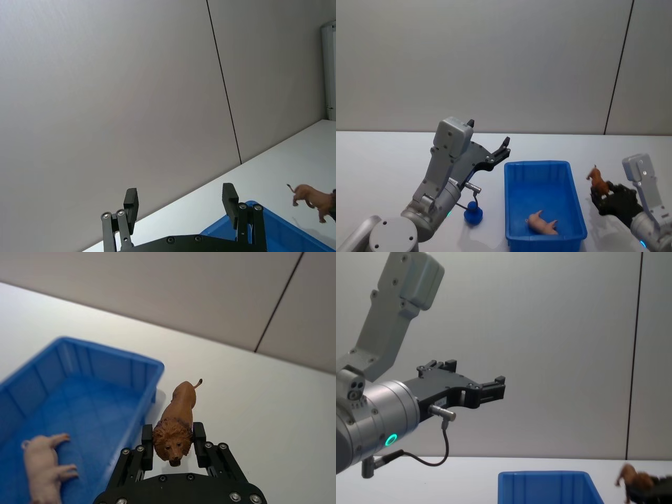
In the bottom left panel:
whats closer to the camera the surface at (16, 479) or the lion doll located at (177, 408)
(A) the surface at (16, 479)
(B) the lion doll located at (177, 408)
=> (B)
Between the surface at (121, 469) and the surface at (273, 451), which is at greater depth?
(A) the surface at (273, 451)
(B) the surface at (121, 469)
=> (A)
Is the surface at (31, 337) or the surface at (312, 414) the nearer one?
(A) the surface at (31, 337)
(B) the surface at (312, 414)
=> (B)
